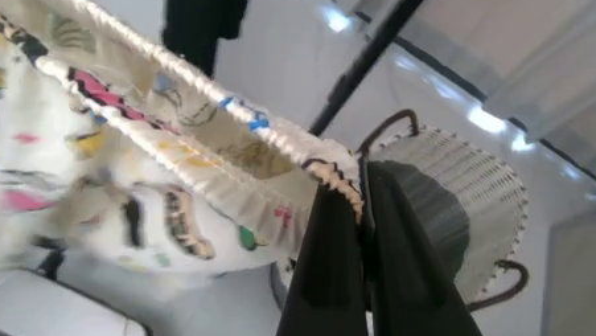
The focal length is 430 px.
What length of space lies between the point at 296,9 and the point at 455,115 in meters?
0.644

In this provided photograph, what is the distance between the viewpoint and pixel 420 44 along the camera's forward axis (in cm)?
146.6

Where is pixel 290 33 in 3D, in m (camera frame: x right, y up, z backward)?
(-0.024, 0.422, -1.374)

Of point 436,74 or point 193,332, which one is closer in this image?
point 193,332

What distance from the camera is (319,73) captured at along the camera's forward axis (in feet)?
4.420

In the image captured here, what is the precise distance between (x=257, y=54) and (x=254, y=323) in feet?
2.502

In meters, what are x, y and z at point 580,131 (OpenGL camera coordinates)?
(0.991, 0.128, -1.455)

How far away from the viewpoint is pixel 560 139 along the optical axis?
59.30 inches

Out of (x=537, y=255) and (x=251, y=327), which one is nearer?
(x=251, y=327)

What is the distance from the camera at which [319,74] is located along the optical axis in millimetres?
1347

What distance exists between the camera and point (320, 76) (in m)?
1.347

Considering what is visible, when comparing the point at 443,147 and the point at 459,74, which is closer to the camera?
the point at 443,147

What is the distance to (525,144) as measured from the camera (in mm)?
1517

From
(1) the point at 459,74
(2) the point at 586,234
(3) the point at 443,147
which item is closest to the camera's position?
(3) the point at 443,147

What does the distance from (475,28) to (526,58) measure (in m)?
0.191

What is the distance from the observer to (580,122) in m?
1.428

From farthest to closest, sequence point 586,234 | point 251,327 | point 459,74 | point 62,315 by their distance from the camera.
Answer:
point 459,74 → point 586,234 → point 251,327 → point 62,315

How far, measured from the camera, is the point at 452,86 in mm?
1505

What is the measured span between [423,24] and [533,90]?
0.425 meters

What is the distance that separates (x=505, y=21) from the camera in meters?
1.303

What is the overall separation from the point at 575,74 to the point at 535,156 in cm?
33.8

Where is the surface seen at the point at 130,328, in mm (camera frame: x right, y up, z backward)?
(-265, -254, -677)

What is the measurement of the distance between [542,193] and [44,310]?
1499 millimetres
